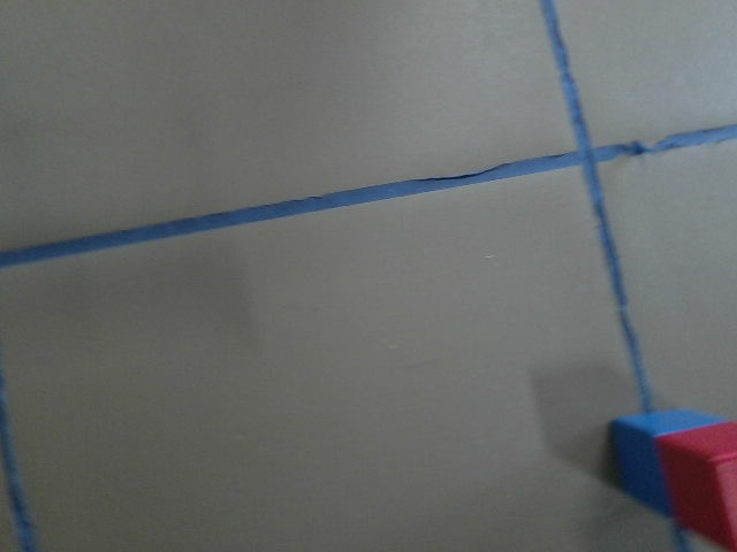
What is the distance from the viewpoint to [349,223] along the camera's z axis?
1.146 ft

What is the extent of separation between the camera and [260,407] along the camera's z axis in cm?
33.7

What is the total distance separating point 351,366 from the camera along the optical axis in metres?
0.34

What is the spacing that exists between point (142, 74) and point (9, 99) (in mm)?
86

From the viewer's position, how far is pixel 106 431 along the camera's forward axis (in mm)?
331

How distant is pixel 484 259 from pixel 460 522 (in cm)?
16.9

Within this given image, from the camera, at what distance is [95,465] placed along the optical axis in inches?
12.97

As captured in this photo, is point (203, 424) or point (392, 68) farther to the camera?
point (392, 68)

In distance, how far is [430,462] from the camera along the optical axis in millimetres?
340

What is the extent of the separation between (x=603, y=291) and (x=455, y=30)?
0.20 m

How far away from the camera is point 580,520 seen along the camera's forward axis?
0.34 m

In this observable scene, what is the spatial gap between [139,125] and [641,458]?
37.3 cm

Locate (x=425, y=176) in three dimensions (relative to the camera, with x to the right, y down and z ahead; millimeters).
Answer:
(37, -68, 354)

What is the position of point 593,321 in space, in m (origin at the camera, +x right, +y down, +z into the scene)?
(0.148, 0.028, 0.352)

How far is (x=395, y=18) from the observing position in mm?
361

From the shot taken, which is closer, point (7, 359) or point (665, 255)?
point (7, 359)

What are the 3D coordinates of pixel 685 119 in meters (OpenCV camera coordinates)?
(0.217, -0.110, 0.367)

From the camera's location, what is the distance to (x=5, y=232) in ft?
1.11

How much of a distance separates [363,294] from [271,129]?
0.407ft

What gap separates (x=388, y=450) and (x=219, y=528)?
4.51 inches
